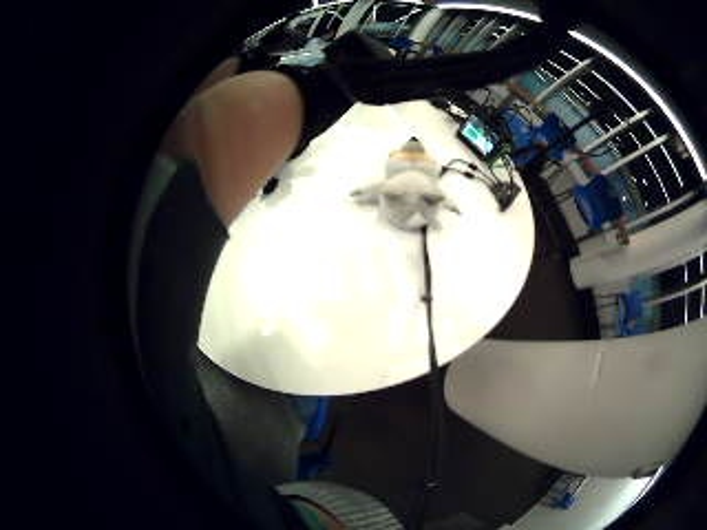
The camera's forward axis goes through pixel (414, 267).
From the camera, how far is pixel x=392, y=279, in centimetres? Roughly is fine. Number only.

24

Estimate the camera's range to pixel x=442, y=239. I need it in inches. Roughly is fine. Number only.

12

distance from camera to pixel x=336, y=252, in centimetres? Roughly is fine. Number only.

23

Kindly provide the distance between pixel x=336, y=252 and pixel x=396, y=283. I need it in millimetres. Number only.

90

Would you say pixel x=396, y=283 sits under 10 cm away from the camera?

nope

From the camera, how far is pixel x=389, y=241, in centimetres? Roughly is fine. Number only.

26

